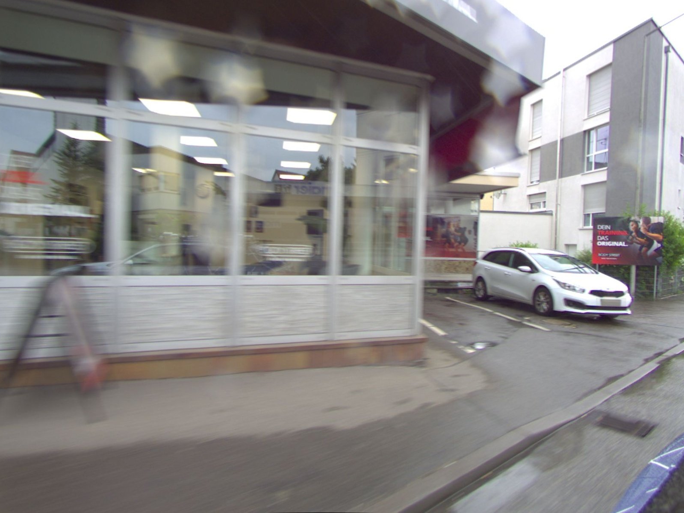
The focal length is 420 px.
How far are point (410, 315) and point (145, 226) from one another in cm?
508

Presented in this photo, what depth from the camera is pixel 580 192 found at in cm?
2384

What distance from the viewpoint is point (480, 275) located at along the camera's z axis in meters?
12.3

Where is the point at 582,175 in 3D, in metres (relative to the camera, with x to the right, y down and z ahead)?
(13.09, -4.28, 23.67)

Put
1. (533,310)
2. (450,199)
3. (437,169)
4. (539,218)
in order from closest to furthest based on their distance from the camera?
1. (437,169)
2. (533,310)
3. (450,199)
4. (539,218)

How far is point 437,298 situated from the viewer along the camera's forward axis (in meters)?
11.4

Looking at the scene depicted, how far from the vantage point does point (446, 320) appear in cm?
817

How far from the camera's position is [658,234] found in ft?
45.6

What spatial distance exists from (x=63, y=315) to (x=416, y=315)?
22.0 feet

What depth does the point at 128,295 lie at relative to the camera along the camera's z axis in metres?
3.88

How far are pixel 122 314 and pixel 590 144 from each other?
25771mm

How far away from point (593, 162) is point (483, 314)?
18.9m

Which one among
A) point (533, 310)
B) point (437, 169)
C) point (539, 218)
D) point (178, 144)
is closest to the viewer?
point (178, 144)

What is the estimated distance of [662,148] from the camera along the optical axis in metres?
21.1

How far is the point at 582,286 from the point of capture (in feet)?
29.6

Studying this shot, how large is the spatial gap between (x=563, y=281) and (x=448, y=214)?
725 cm

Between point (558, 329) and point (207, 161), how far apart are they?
7937mm

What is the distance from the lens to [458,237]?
16055 mm

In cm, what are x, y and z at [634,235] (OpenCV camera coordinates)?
(934, -64, 1400)

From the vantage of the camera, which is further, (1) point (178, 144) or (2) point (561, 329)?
(2) point (561, 329)

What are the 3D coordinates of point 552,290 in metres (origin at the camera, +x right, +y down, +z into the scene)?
(5.28, 0.83, 10.95)

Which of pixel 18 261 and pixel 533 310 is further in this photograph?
pixel 533 310
